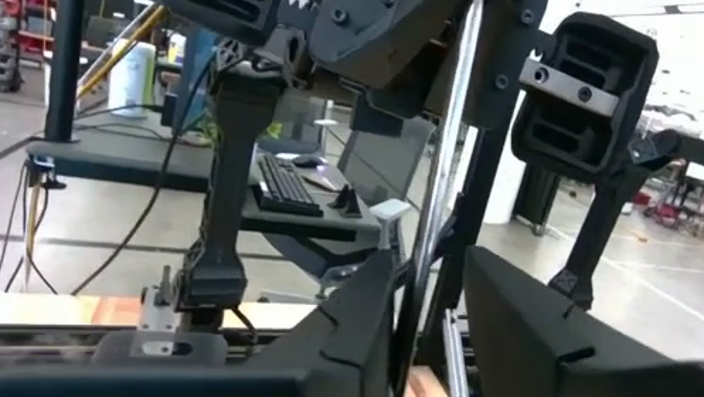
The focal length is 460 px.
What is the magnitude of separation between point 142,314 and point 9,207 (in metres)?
2.931

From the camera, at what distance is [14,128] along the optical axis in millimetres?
4562

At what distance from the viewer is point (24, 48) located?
5.231 meters

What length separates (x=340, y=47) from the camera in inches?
5.89

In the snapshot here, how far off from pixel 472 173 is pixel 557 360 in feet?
2.061

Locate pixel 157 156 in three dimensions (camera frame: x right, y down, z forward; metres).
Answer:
(-0.443, -0.097, 1.087)

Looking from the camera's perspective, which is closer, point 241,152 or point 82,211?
point 241,152

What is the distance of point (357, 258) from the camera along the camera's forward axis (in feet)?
6.174

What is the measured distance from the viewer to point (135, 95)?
1.389 meters

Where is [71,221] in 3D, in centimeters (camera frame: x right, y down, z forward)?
(-171.5, 14.1, 295.2)

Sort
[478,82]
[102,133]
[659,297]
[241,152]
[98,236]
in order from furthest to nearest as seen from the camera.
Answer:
[659,297], [98,236], [102,133], [241,152], [478,82]

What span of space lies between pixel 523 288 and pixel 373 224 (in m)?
1.143

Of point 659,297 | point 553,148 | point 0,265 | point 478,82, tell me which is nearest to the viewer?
point 478,82

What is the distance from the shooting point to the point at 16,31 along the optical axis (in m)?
4.963

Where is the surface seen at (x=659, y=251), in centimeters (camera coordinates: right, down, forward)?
(356.4, 62.0, 502.5)

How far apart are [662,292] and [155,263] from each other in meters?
4.022

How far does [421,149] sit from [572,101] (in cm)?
181.0

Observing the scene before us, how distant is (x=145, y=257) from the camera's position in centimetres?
269.3

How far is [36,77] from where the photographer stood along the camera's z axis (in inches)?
222.22

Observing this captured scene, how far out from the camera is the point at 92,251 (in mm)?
2671

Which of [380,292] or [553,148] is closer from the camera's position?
[380,292]

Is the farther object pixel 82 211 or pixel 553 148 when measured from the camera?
pixel 82 211

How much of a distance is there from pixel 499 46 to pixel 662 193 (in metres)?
7.055
